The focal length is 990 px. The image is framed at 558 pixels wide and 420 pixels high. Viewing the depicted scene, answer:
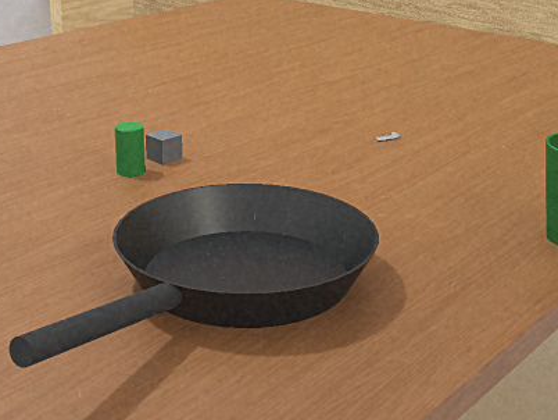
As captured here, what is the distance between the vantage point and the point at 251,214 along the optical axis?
1005mm

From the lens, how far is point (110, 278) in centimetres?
91.0

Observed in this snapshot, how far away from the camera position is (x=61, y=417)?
0.71 m

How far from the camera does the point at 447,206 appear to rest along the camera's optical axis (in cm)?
108.1

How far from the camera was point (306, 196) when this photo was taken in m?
0.99

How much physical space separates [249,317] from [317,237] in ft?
0.60

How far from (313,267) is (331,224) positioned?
61 millimetres

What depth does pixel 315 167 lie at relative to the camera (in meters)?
1.19

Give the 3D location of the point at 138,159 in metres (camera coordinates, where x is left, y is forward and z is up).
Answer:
(0.162, 1.142, 0.058)

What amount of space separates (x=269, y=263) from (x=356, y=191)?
8.58 inches

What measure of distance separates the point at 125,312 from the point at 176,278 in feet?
0.52

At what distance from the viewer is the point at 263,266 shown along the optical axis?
93.0 centimetres

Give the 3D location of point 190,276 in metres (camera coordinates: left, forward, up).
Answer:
(0.080, 0.909, -0.060)

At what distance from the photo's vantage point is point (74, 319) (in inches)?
27.79

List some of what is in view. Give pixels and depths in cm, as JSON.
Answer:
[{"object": "cylinder", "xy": [129, 149], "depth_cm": 113.3}, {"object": "block", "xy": [164, 146], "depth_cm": 117.8}, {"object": "pan", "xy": [224, 257], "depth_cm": 94.5}]
